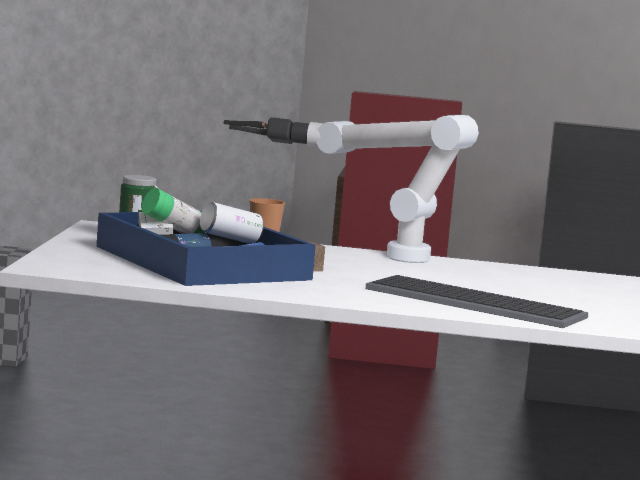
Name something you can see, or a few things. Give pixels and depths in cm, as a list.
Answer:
- can [231,223]: 346.5 cm
- bottle [172,212]: 347.6 cm

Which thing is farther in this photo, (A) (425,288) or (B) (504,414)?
(B) (504,414)

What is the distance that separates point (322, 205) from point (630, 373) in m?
2.17

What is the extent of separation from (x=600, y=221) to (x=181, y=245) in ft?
7.60

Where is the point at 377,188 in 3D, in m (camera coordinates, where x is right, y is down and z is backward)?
(0.195, -0.174, -5.599)

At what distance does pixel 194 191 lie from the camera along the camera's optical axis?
7.02 m

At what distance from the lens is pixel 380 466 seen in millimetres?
4552

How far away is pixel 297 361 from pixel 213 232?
221.5cm

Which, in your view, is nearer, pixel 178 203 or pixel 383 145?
pixel 178 203

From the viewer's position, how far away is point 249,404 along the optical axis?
16.578ft

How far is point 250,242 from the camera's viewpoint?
3514 mm

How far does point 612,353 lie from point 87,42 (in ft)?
8.26

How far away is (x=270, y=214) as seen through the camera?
12.035 feet

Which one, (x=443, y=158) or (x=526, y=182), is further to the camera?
(x=526, y=182)

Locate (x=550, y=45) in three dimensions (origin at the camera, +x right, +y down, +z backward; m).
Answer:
(0.844, -0.712, -6.060)

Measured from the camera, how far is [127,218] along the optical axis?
11.789 ft

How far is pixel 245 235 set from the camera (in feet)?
11.45

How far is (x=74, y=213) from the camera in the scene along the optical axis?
6.68 m
